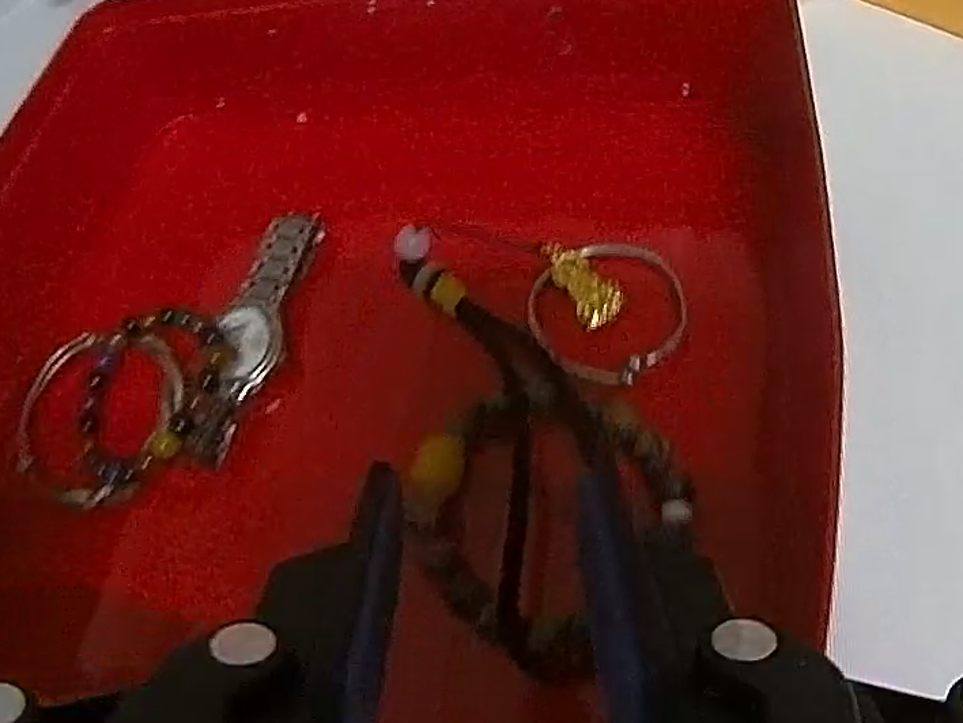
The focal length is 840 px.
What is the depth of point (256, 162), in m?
0.31
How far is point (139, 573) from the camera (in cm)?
21.9
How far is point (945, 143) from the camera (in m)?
0.25
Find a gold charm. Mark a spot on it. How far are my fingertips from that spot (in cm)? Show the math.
Where the fingertips would meet: pixel (493, 500), depth ~ 12.9 cm
Gold charm: pixel (596, 297), depth ~ 23.9 cm
Ahead = object depth - fingertip depth = 23.9 - 12.9 = 11.0 cm
Right of the fingertips ~ 3.1 cm
Down from the fingertips ~ -2.9 cm
Total distance = sqrt(ahead**2 + right**2 + down**2) = sqrt(11.0**2 + 3.1**2 + (-2.9)**2) = 11.8 cm
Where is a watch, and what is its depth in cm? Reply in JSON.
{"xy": [249, 322], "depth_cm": 25.2}
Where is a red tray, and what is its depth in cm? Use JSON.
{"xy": [521, 94], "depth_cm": 28.6}
